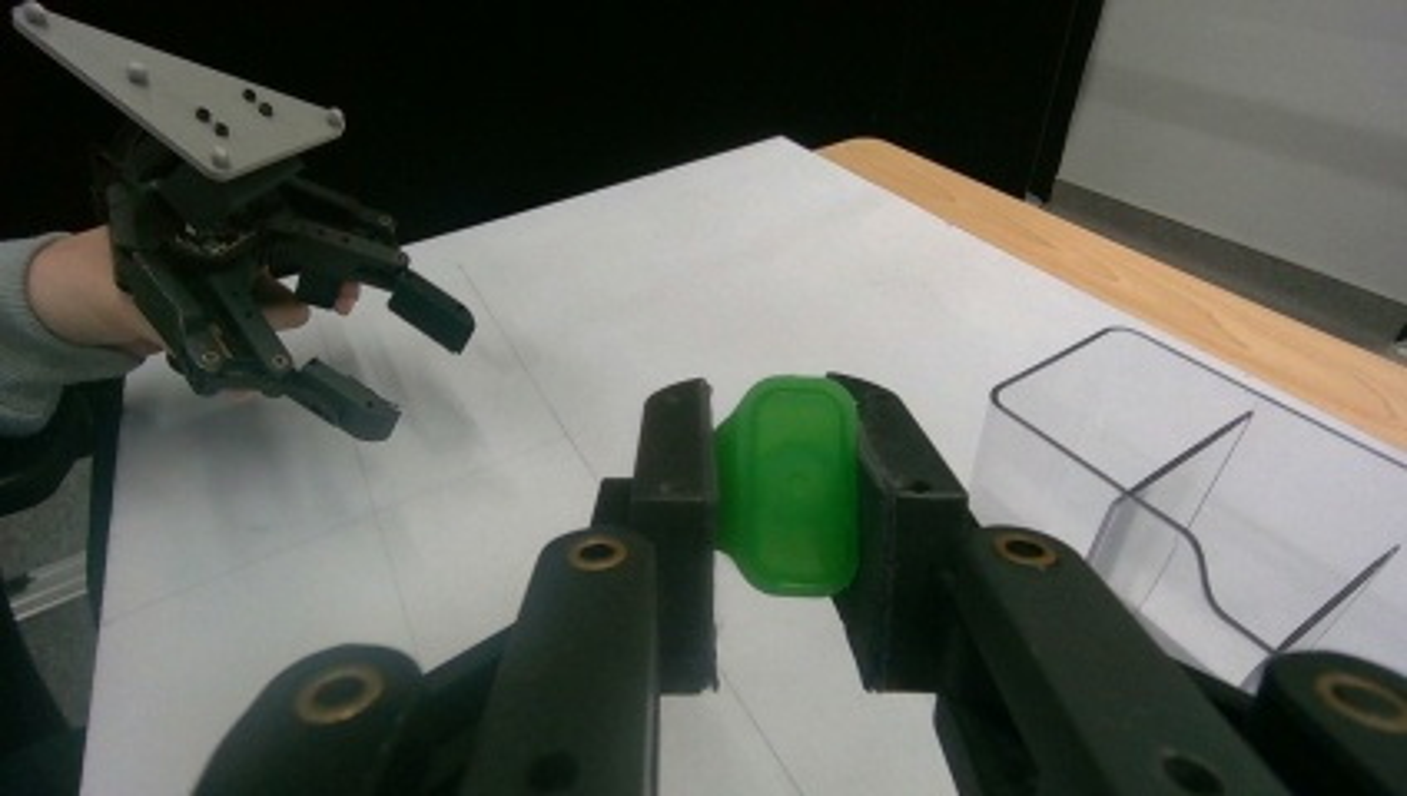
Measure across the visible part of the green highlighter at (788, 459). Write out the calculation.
Physical size ~ 2.7 cm
Edges: (788, 376), (788, 595)
Size in pixels = 595 - 376 = 219 px
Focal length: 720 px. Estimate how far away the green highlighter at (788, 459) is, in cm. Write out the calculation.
Depth = focal length * physical size / size in pixels = 720 * 2.7 / 219 = 8.9 cm
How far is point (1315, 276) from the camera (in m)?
1.37
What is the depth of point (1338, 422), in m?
0.32
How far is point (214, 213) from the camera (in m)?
0.26
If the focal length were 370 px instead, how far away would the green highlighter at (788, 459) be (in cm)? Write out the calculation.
Depth = focal length * physical size / size in pixels = 370 * 2.7 / 219 = 4.6 cm
